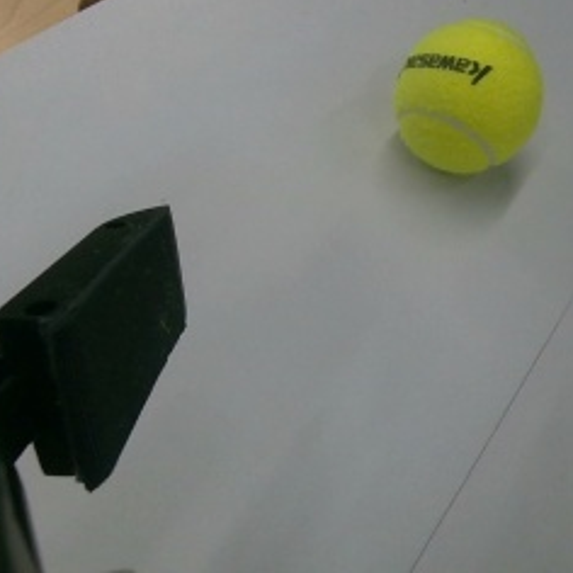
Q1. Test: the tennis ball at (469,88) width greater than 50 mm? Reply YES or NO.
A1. YES

